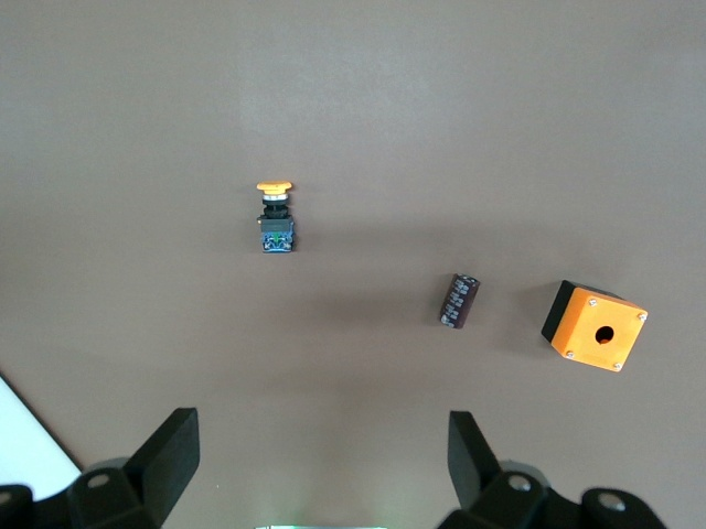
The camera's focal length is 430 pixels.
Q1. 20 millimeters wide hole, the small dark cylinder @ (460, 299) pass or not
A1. Nope

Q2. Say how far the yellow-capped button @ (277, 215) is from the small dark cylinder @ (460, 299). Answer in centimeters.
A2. 23.4 centimeters

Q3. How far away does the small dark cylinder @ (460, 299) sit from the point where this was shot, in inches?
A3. 19.8 inches

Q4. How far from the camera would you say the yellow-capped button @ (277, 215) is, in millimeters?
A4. 483 millimeters

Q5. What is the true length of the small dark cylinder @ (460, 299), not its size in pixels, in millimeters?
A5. 65 millimeters

